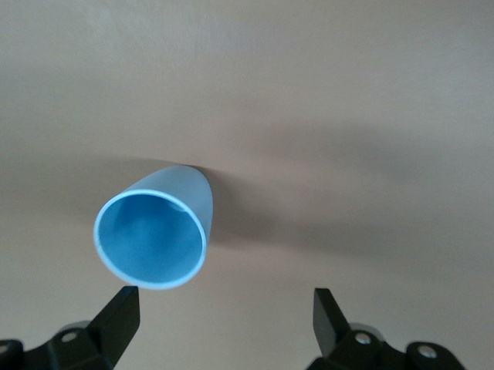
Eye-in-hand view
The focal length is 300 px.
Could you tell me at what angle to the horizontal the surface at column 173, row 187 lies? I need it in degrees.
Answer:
Approx. 84 degrees
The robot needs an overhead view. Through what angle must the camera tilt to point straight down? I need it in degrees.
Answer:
Approx. 19 degrees
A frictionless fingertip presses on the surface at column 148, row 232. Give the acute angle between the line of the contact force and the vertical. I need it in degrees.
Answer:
Approx. 83 degrees
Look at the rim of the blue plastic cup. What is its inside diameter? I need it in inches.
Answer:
Approx. 2.9 in
